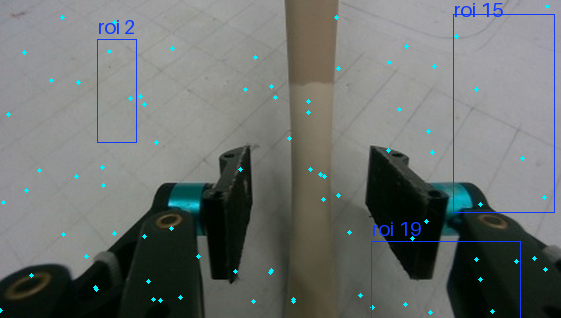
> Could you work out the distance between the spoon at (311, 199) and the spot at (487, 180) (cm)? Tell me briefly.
Somewhere around 7.5 cm.
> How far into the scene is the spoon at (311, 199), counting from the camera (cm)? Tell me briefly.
Close to 9.1 cm.
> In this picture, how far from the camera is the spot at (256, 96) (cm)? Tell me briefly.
Estimated at 14.0 cm.
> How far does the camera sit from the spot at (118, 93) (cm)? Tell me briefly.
14.6 cm, roughly.
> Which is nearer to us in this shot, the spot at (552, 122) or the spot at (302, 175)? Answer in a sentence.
The spot at (302, 175) is in front.
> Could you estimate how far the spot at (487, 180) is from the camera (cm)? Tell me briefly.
11.2 cm from the camera.
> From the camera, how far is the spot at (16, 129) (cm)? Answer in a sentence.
The spot at (16, 129) sits about 13.8 cm away.
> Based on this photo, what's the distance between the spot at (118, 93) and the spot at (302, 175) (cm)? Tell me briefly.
Roughly 11.1 cm in a straight line.
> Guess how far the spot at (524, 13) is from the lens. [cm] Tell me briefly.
15.9 cm, roughly.
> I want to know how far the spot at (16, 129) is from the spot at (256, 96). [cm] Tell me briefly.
Somewhere around 11.7 cm.
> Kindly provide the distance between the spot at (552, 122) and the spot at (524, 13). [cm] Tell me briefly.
About 7.6 cm.
